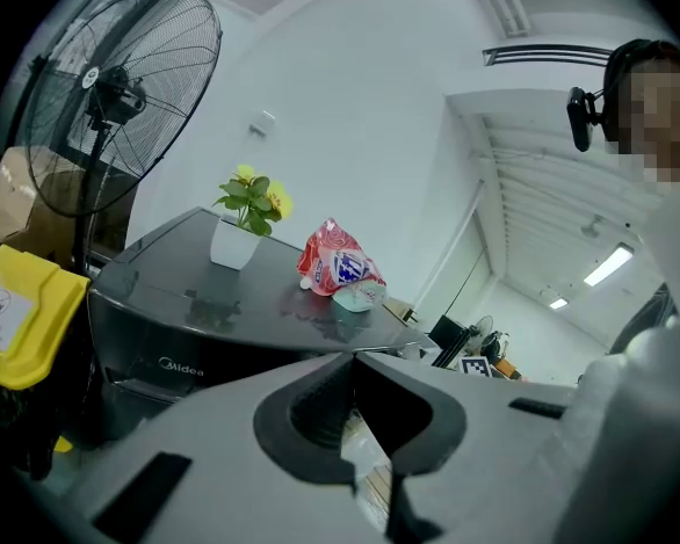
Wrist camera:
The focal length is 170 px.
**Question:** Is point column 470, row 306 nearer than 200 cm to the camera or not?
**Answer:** no

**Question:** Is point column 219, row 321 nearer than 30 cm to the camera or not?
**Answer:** yes

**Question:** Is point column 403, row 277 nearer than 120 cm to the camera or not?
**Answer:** no

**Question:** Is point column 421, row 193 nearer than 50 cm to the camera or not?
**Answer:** no

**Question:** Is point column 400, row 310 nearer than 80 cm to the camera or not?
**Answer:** no

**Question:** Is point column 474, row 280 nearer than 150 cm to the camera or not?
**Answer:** no

